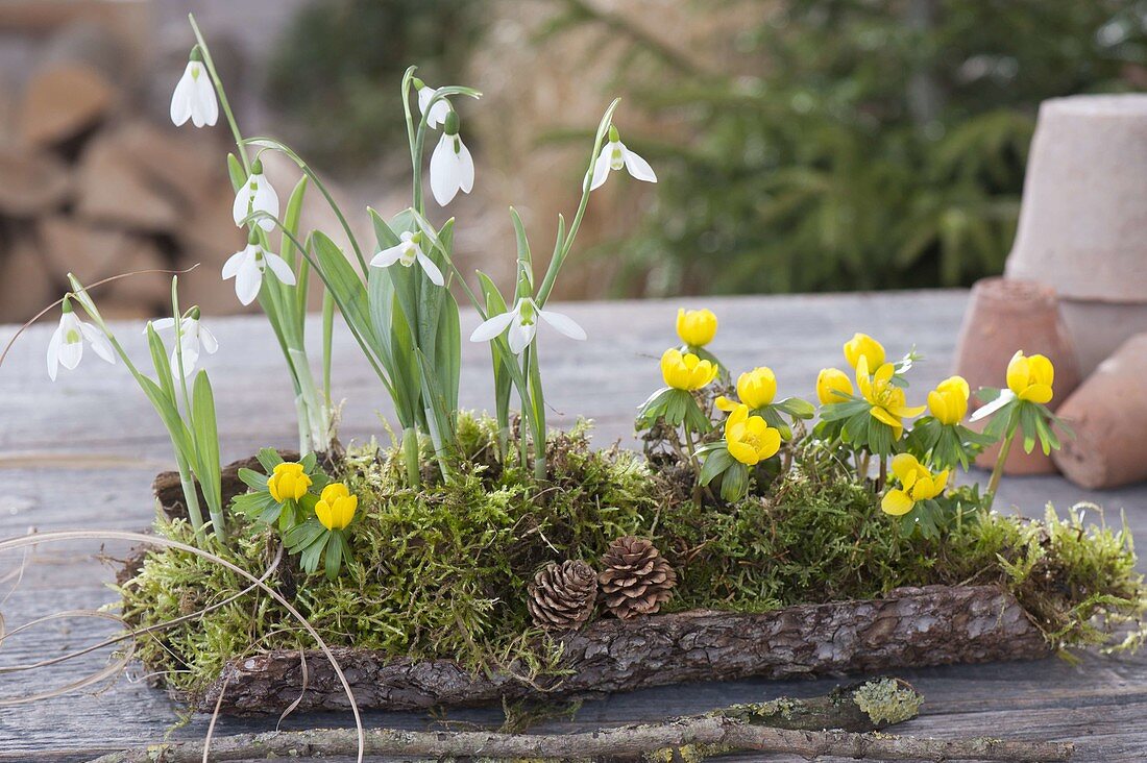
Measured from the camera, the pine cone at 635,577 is 26.6 inches away.
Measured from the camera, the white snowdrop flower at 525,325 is 25.0 inches away.
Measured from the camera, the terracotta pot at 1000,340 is 35.8 inches away.
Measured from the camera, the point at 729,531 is 27.8 inches away.
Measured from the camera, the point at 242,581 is 27.3 inches away.
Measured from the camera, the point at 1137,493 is 36.4 inches away.
